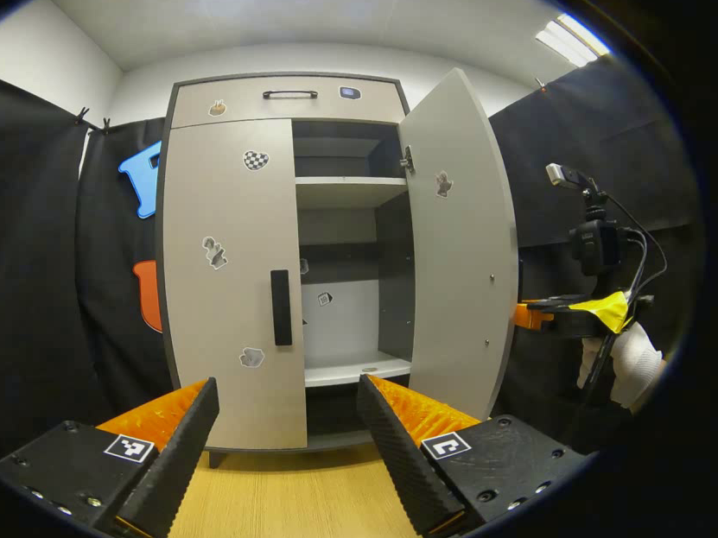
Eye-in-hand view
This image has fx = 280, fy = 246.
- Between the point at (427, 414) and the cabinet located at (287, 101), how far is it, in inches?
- 23.3in
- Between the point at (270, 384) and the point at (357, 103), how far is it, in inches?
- 26.6in
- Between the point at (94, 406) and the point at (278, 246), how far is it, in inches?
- 39.8in
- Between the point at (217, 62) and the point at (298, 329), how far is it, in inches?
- 70.5in
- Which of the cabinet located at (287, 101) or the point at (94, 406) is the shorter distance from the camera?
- the cabinet located at (287, 101)
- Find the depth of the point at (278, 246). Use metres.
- 0.454m
